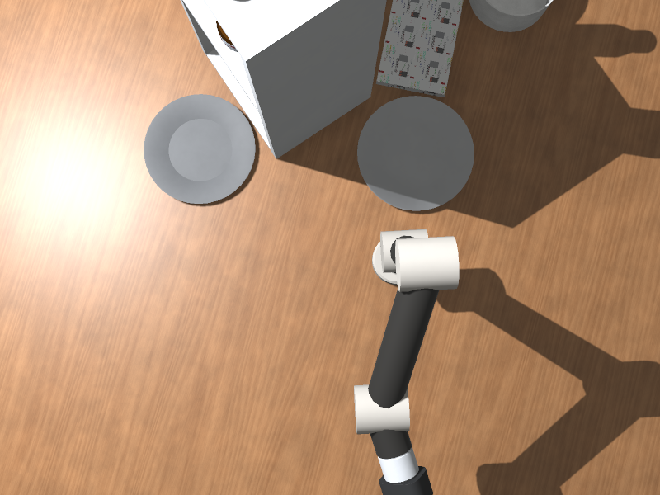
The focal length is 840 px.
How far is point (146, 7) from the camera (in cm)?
173.2
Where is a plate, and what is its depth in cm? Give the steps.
Pixel: (415, 153)
Edges: (374, 112), (456, 194)
Size in pixels = √((456 − 374)² + (194 − 112)²) = 116 px
Real size ≈ 23.3 cm
Depth = focal length × real size / size in pixels = 840 × 23.3 / 116 = 168.7 cm
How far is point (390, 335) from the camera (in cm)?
120.1
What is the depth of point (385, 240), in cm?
145.1
